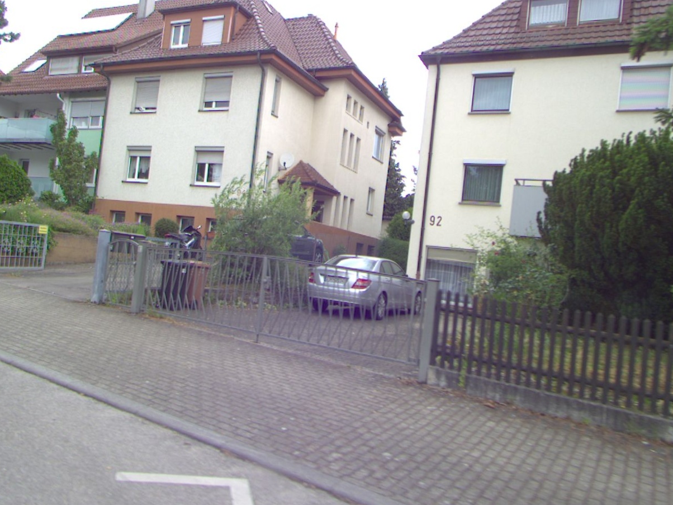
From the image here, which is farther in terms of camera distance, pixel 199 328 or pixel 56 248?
pixel 56 248

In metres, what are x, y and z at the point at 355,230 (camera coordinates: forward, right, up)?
(26.03, 0.88, 0.99)

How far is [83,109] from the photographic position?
87.3ft

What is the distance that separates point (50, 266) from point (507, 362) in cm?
1296

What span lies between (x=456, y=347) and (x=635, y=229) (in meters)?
3.77

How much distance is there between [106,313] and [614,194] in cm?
849

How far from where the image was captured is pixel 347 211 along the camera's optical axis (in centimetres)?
2504

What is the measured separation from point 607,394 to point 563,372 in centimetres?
47

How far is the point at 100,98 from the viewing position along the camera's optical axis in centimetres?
2591

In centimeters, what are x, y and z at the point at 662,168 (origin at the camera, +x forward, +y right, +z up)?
(879, 504, 126)

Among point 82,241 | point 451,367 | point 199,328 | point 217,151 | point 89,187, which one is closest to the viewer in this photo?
point 451,367

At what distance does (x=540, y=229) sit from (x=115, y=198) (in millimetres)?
17863

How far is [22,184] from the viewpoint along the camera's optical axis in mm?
20818

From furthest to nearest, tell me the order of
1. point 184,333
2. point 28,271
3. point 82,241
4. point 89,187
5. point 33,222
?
1. point 89,187
2. point 82,241
3. point 33,222
4. point 28,271
5. point 184,333

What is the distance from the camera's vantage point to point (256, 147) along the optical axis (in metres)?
20.5

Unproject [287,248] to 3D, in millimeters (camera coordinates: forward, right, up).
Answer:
(13158, -1191, 92)

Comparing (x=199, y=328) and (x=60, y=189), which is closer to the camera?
(x=199, y=328)

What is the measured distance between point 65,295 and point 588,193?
9.59 m

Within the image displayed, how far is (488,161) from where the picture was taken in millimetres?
17054

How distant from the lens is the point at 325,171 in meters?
23.7

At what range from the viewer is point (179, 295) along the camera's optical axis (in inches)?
349

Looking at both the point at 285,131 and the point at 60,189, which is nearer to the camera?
the point at 285,131

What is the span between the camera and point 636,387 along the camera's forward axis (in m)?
6.29
